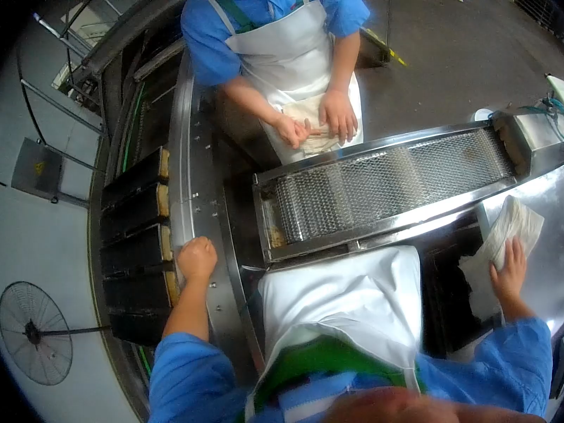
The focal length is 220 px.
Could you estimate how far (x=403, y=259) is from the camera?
531 millimetres

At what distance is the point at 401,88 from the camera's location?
4.210 feet

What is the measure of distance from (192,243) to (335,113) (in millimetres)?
513

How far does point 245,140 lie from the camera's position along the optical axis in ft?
3.090

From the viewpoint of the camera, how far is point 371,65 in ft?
4.359

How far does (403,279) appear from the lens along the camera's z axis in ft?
1.575

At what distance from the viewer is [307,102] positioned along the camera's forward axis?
2.005 feet

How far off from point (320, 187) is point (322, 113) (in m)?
0.263

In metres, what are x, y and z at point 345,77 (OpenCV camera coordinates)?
(0.178, -0.392, 0.521)

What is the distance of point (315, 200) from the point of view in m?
0.476

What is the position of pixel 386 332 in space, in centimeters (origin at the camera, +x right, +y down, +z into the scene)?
(22.0, 26.3, 37.5)

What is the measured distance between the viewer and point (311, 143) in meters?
0.626

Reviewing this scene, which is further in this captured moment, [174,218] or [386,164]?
[174,218]

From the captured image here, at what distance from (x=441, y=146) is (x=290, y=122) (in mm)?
408

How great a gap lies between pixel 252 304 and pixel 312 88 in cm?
96.4

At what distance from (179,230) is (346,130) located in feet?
1.739

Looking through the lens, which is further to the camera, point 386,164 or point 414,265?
point 414,265

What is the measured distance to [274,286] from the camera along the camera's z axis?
605mm

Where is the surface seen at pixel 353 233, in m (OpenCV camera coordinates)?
(0.152, 0.048, 0.443)

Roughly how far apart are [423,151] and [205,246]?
21.83 inches
